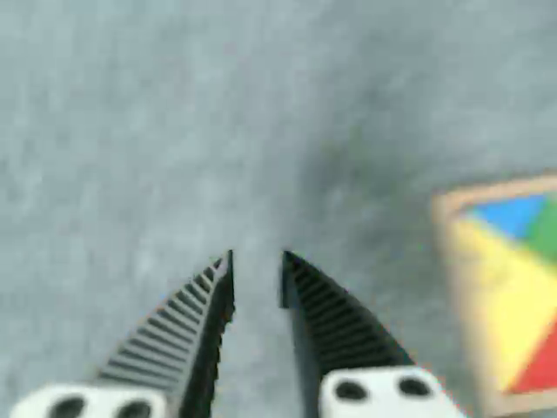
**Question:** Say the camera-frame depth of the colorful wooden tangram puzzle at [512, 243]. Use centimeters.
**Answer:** Around 20.3 cm

